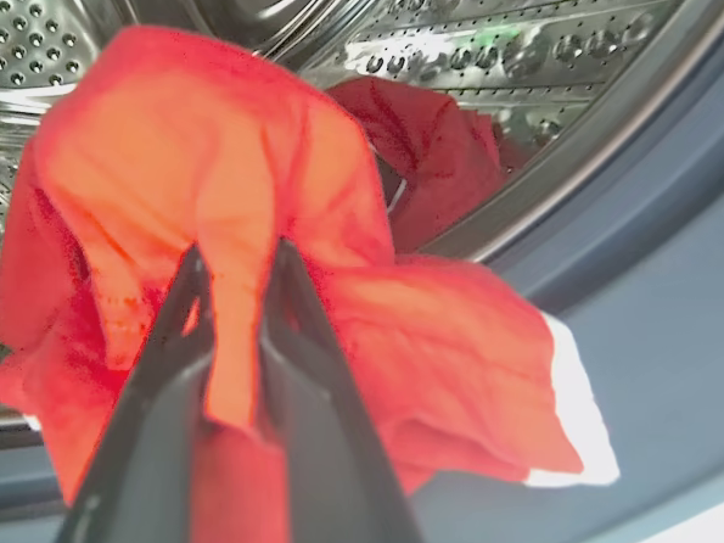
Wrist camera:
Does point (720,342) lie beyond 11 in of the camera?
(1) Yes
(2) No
2
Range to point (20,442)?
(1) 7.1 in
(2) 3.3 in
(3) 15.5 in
1
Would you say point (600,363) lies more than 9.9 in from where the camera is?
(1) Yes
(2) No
2
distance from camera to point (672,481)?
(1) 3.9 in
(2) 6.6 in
2
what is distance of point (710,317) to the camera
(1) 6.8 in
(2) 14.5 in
1
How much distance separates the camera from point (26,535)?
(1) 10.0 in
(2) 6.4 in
2
